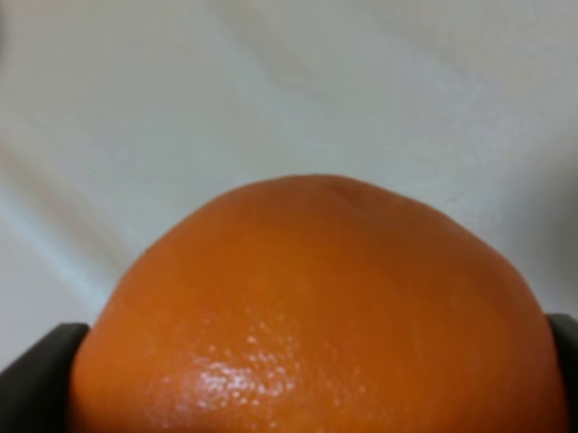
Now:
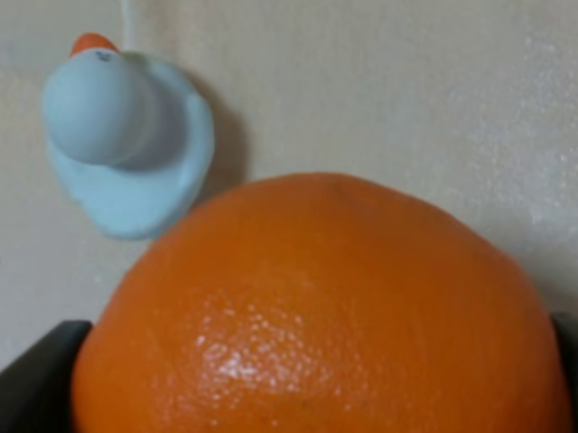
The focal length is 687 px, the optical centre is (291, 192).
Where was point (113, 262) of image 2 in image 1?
out of view
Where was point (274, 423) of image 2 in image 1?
moved
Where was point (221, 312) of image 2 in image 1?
moved
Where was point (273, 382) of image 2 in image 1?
moved
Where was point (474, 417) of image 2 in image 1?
moved
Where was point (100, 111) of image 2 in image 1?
out of view
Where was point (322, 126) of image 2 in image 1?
out of view
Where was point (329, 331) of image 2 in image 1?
moved
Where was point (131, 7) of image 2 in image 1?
out of view
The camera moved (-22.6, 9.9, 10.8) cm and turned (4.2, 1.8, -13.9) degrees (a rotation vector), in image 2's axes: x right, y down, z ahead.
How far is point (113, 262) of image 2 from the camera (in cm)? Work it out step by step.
Match in image 1: out of view, so can't triangulate
Estimated depth ~ 21.1 cm
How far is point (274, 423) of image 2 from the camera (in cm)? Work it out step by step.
Match in image 1: it moved, so can't triangulate
Estimated depth ~ 7.5 cm
